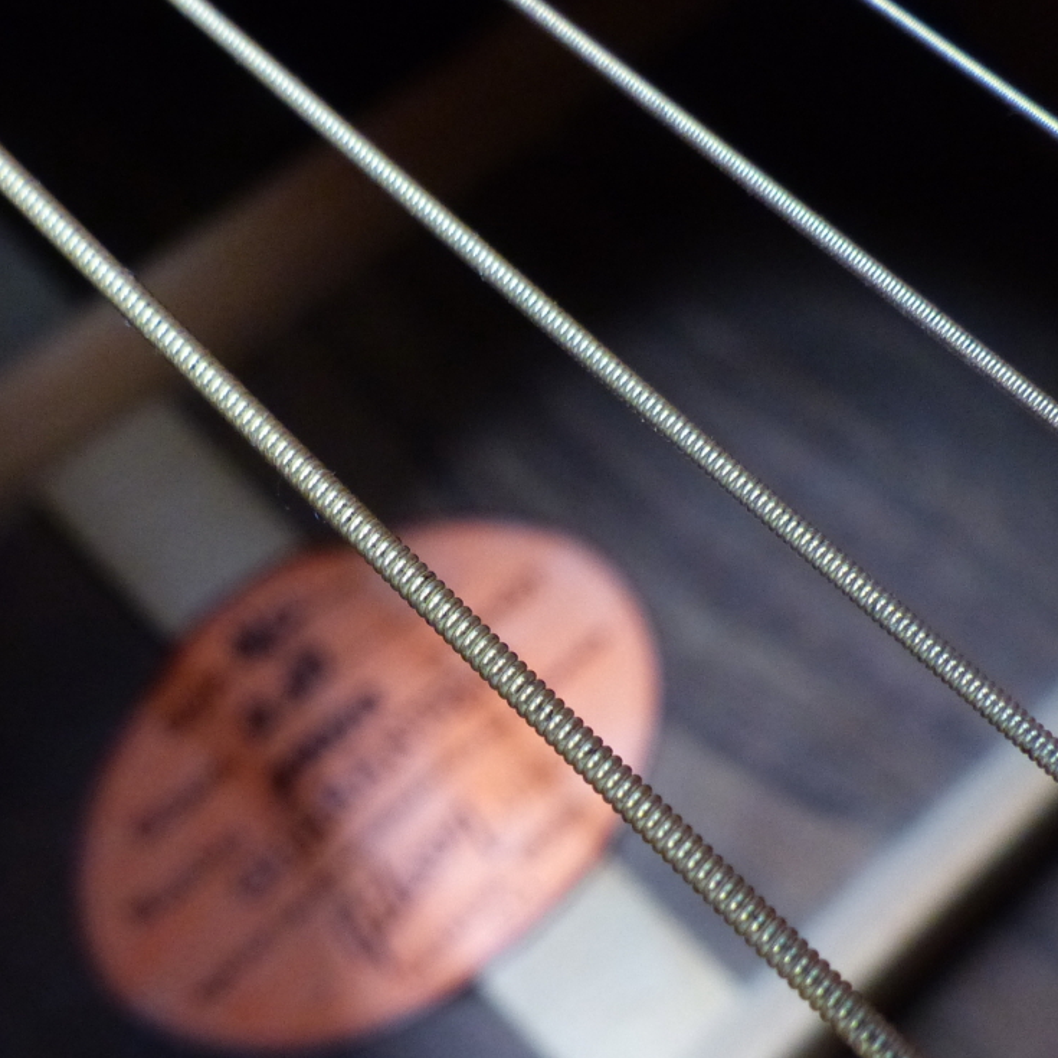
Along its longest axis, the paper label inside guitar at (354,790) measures 3 in.
